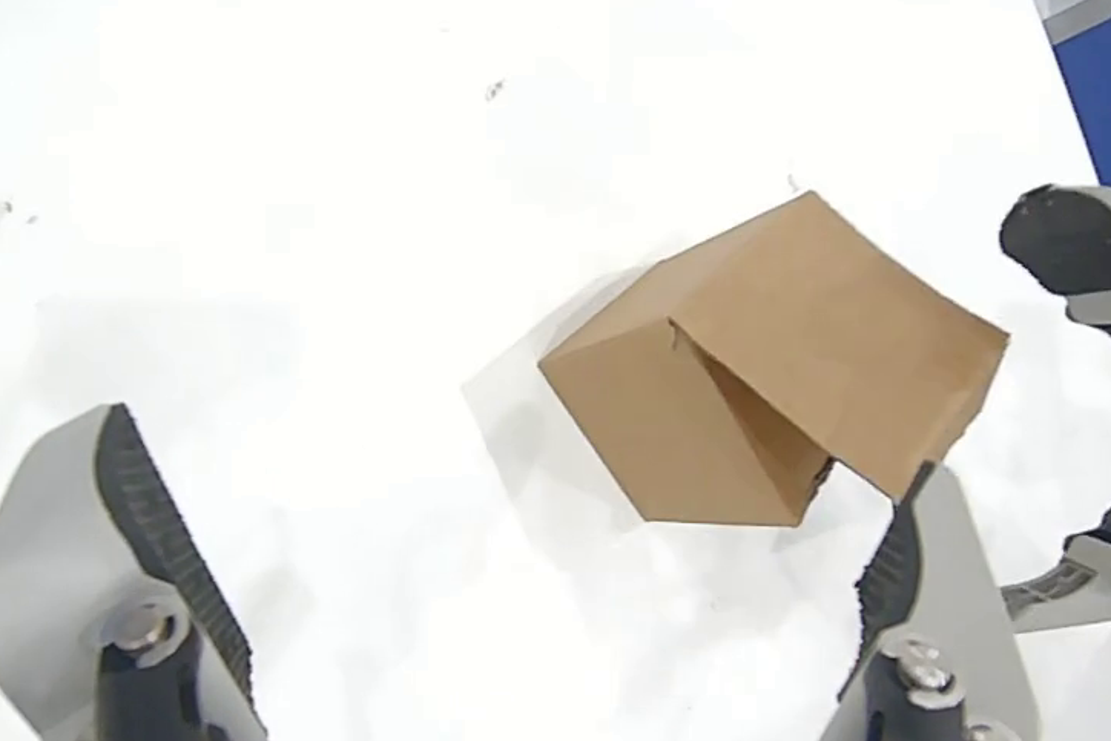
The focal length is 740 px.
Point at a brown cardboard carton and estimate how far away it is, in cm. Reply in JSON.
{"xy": [768, 355], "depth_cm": 21.4}
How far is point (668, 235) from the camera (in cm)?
31.7
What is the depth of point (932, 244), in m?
0.407
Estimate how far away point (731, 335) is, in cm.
21.5
